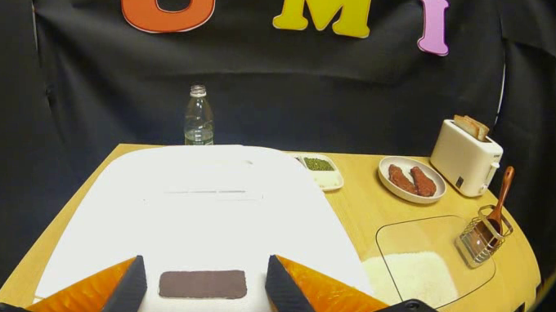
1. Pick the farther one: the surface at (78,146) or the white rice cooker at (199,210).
The surface at (78,146)
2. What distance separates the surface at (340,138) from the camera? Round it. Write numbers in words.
Ninety-seven centimetres
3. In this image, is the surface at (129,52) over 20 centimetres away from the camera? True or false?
True
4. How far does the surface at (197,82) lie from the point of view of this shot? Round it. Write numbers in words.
Seventy-four centimetres
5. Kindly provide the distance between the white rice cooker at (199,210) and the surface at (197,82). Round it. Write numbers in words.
Sixty-three centimetres
